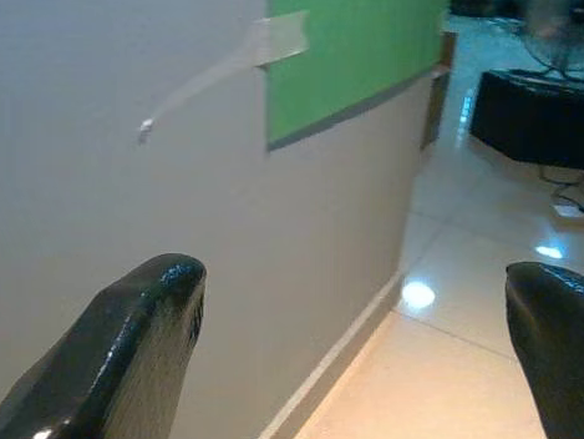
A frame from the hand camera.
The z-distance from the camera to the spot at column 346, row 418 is 974 mm.
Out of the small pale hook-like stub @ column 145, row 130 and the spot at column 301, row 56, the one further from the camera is the spot at column 301, row 56.
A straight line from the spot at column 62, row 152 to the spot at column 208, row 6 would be 177 mm long.
